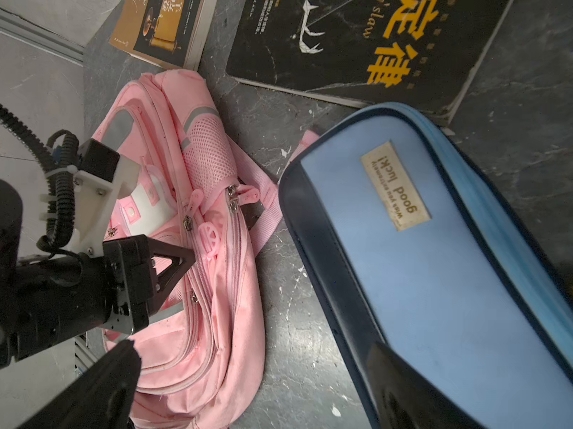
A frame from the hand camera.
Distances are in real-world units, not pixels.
The distance of the point at [540, 284] from the point at [471, 369] is about 5 cm.
Between the point at [516, 28] and the point at [510, 252], the distance is 13 cm.
The actual distance between the point at [376, 109] and the point at [283, 156] is close to 10 cm.
Of the point at [510, 252] and the point at [332, 326], the lower depth value goes to the point at [510, 252].
